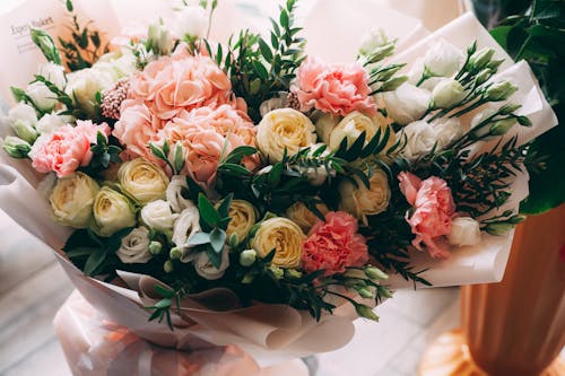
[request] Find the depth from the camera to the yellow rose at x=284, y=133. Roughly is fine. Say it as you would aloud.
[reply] Eighty-eight centimetres.
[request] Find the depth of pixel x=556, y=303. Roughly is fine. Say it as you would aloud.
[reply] One hundred eighteen centimetres.
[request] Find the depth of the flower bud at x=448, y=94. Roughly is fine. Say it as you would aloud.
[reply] Ninety centimetres.
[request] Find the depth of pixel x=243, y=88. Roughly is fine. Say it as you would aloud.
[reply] Ninety-six centimetres.
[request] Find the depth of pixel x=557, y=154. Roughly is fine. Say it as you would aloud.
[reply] One hundred one centimetres.
